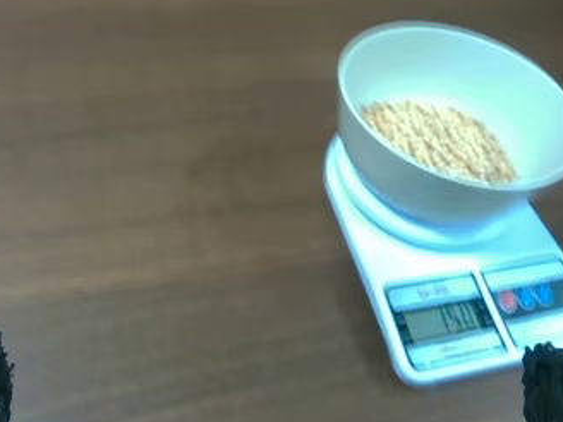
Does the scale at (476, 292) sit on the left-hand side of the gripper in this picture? no
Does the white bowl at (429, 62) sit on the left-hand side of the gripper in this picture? no
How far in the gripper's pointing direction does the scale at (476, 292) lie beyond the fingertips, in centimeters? The scale at (476, 292) is 22.7 centimeters ahead.
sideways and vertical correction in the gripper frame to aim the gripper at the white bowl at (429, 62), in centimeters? Move 11.7 centimeters right and 4.2 centimeters down.
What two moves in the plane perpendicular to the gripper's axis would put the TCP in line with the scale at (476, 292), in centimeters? Move the gripper 13.0 centimeters right and 16.1 centimeters down.
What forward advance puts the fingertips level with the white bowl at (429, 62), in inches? Approx. 14.3 inches.
